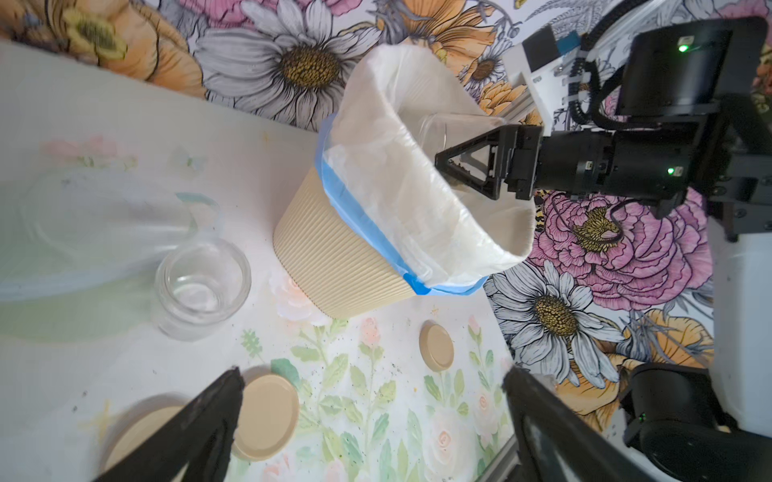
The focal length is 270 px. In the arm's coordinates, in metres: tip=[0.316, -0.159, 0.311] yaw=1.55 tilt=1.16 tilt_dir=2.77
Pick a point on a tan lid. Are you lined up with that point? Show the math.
Tan lid: pixel (269, 405)
Where the gripper would land if lowered straight down: (207, 409)
Gap right in the image: about 0.066 m
Gap up in the image: about 0.005 m
Image right, in the arm's axes = (cos(yaw), sin(yaw)) = (cos(1.55), sin(1.55)) = (0.021, 1.000)
Image up, in the arm's axes = (-sin(yaw), cos(yaw)) = (-1.000, 0.021)
Move = gap right * image right + gap up * image up = 0.066 * (0.021, 1.000) + 0.005 * (-1.000, 0.021) = (-0.004, 0.066) m
Goal = tip + move = (0.316, -0.159) + (-0.004, 0.066) = (0.312, -0.093) m
Distance to move = sqrt((-0.004)^2 + 0.066^2) = 0.066 m
Lined up (within 0.02 m)? 0.066 >= 0.02, so no
